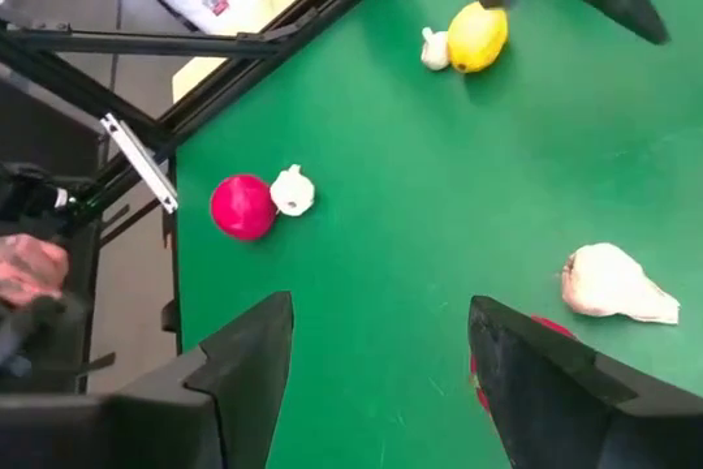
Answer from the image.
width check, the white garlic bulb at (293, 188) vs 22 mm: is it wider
yes

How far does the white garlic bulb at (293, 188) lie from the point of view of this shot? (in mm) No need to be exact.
~420 mm

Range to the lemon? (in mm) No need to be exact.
~360 mm

